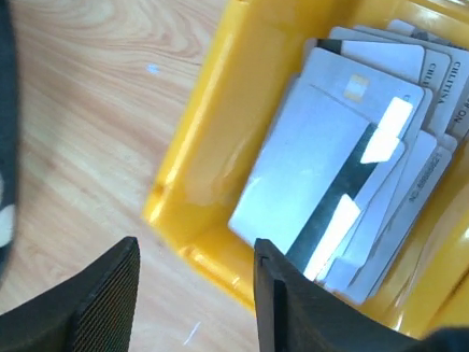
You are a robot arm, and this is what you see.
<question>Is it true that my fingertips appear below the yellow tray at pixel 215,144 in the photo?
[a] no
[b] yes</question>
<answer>b</answer>
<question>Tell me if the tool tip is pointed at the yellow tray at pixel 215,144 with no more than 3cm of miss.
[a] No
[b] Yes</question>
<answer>b</answer>
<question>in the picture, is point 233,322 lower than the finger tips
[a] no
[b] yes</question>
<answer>b</answer>
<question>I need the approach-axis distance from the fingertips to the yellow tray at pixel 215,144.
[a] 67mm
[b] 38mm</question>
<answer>a</answer>
